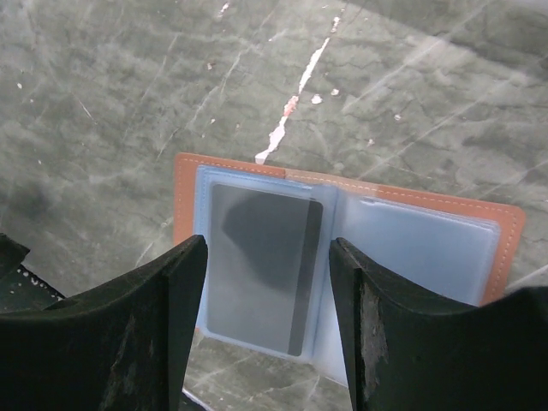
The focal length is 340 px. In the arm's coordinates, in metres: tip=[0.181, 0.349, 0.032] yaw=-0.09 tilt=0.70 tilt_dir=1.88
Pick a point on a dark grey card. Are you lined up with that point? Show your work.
Dark grey card: at (257, 282)
Spot straight below the gripper: (283, 231)
Gap right in the picture ≈ -0.013 m
Gap up in the picture ≈ -0.029 m
Picture right, in the arm's axes = (cos(yaw), sin(yaw)) = (cos(-0.09), sin(-0.09)) = (0.996, -0.090)
Picture up, in the arm's axes = (-sin(yaw), cos(yaw)) = (0.090, 0.996)
Move = gap right * picture right + gap up * picture up = -0.013 * (0.996, -0.090) + (-0.029) * (0.090, 0.996) = (-0.016, -0.028) m
New position = tip + move = (0.181, 0.349) + (-0.016, -0.028) = (0.165, 0.321) m
Distance to move = sqrt((-0.016)^2 + (-0.028)^2) = 0.032 m
Lined up (within 0.02 m)? 0.032 >= 0.02, so no
